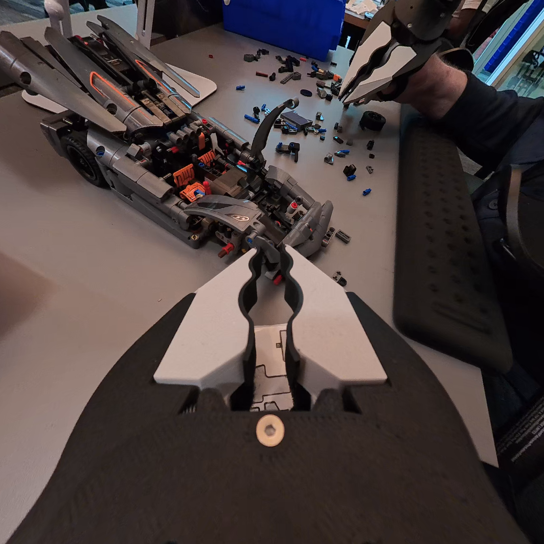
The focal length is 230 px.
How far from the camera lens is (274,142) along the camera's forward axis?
33.3cm

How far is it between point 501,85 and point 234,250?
16.420ft

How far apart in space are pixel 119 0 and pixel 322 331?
4.31 metres

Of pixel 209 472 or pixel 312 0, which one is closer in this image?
pixel 209 472

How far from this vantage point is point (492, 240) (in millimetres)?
267

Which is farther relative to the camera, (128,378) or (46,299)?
(46,299)

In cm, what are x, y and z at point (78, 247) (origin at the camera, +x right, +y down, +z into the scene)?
(-16.0, -2.0, 18.9)

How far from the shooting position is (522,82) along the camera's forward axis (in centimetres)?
313.6

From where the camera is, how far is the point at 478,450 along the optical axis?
0.16 meters

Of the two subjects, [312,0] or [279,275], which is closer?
[279,275]

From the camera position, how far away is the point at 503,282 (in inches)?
8.99

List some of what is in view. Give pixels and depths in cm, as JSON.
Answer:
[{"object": "half-built lego car", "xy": [182, 165], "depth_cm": 20.3}]

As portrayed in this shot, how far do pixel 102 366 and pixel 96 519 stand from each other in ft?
0.45

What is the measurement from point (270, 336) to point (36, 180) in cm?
26.4

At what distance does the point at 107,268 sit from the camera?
18.4 cm

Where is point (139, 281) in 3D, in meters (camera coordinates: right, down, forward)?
(-0.106, 0.008, 0.183)

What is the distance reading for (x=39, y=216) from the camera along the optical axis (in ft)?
0.65

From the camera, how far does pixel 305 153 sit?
33.3 cm
